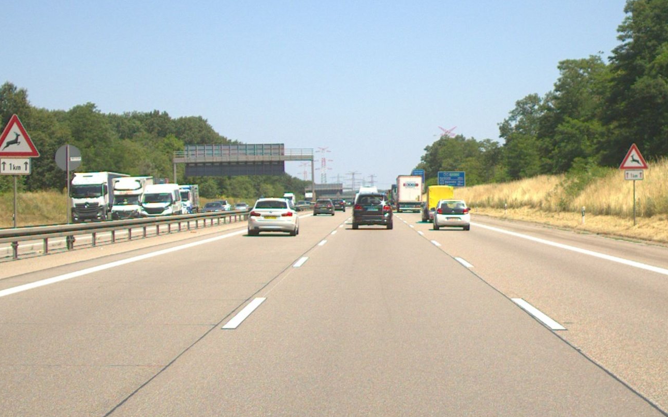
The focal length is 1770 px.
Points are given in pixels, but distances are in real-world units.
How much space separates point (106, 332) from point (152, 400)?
20.9 feet

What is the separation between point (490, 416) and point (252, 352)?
525 centimetres

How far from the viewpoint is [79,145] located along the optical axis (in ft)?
168

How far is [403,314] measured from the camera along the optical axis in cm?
2237

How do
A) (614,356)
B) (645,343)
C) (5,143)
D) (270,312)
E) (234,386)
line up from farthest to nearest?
(5,143)
(270,312)
(645,343)
(614,356)
(234,386)

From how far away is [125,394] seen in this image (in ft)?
43.8

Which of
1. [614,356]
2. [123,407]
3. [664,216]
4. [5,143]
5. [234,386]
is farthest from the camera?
[664,216]

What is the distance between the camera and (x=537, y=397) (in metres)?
13.2

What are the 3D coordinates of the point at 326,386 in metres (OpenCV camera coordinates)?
(-0.06, 1.39, 13.93)

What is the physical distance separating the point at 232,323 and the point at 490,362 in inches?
203

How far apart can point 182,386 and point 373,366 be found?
2268 millimetres

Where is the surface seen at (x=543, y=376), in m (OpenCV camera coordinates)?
(1.75, 1.39, 14.71)

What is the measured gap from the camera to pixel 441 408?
41.3ft

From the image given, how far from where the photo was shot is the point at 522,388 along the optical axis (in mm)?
13939

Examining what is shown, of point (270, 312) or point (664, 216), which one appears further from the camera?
point (664, 216)

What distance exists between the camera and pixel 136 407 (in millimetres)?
12519

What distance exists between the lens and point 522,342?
18037 millimetres

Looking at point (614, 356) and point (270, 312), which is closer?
point (614, 356)

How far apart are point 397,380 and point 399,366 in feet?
3.74

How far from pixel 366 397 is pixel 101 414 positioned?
6.80 feet

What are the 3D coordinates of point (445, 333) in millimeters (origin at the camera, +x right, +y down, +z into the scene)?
(1208, 1351, 19202)

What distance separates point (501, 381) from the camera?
566 inches

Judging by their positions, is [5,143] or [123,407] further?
[5,143]
